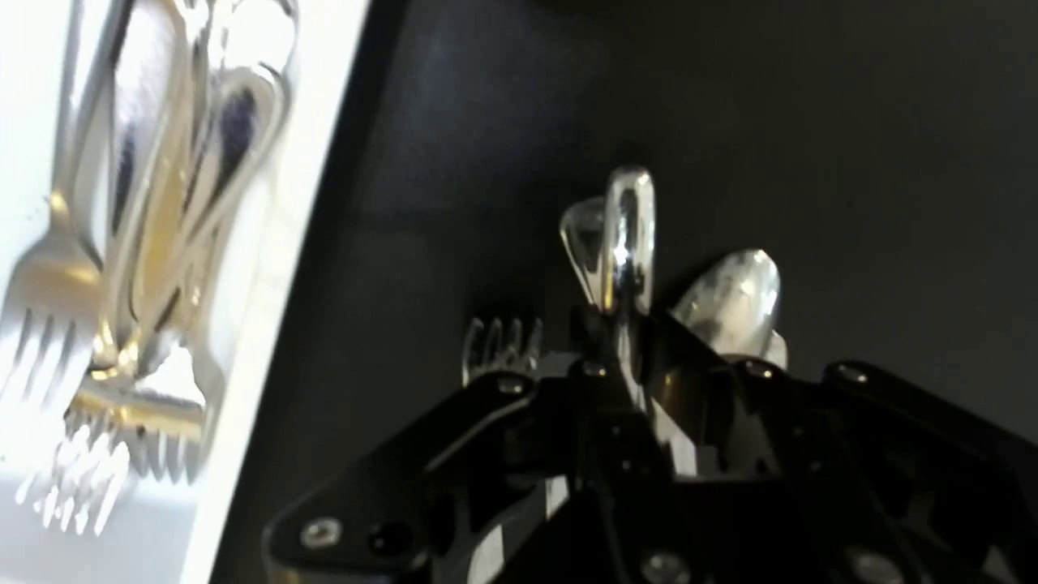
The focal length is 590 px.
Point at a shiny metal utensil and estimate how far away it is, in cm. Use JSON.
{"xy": [726, 309], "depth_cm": 19.8}
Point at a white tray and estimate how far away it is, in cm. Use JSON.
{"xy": [156, 544], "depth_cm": 21.1}
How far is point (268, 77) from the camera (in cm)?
16.0
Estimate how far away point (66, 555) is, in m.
0.20
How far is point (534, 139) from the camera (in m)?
0.18
